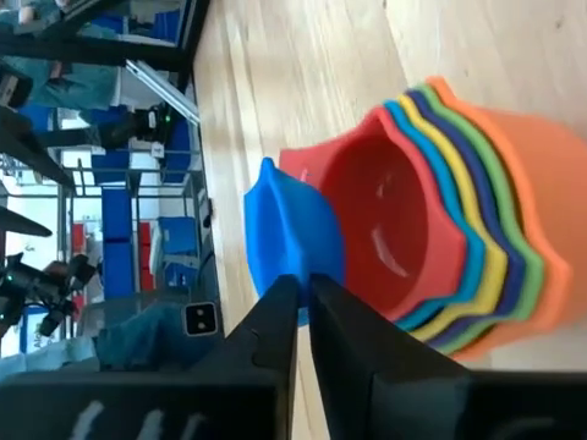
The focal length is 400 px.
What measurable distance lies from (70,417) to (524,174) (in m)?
0.105

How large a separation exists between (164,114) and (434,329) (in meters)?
0.852

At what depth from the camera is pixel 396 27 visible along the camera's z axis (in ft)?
0.709

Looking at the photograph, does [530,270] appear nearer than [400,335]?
No

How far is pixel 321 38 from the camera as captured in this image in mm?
286

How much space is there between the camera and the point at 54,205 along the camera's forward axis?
128.09 inches

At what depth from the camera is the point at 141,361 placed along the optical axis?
0.833 meters

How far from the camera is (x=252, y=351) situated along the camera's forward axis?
0.063 m

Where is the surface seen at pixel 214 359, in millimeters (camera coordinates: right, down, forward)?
(-12, 22, 60)

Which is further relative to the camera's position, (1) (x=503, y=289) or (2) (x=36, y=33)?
(2) (x=36, y=33)

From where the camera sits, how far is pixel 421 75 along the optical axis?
20.1 cm

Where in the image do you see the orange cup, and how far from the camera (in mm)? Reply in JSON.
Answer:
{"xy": [564, 208], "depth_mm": 106}

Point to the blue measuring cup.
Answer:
(289, 238)

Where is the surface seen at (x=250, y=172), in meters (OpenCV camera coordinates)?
(-0.048, -0.051, 0.429)

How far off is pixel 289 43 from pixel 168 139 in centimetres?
62.9

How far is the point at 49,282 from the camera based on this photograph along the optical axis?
82.7cm

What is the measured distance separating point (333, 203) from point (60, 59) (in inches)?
25.12

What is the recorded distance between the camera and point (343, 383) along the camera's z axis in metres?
0.073

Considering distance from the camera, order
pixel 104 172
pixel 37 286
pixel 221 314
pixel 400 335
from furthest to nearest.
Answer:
1. pixel 104 172
2. pixel 37 286
3. pixel 221 314
4. pixel 400 335
